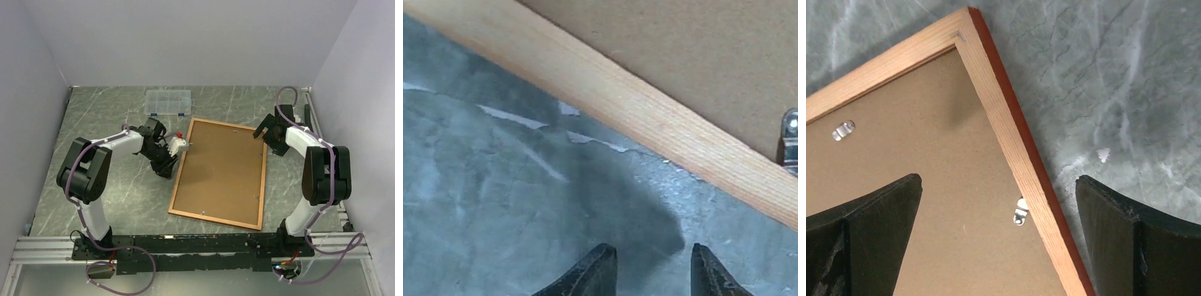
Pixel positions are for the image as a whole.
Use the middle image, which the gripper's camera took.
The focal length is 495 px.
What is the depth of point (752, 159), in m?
0.138
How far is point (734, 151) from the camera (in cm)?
13.6
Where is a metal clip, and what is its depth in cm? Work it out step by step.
Location: (795, 139)
Endpoints: (790, 172), (797, 110)
Span in pixels = sqrt((797 - 790)^2 + (172 - 110)^2) = 62 px
Real span ≈ 1.9 cm
Distance = focal length * real span / span in pixels = 495 * 1.9 / 62 = 15.2 cm
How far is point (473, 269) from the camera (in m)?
0.141
